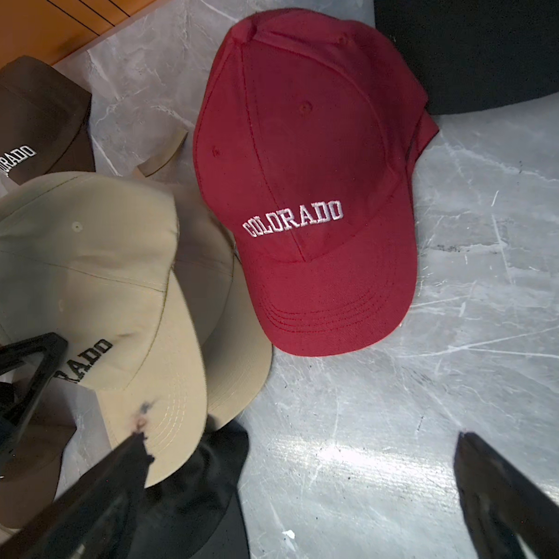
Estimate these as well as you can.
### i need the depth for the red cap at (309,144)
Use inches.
8.0 in

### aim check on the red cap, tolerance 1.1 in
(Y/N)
N

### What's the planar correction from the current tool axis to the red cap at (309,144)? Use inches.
0.1 in right, 2.6 in up

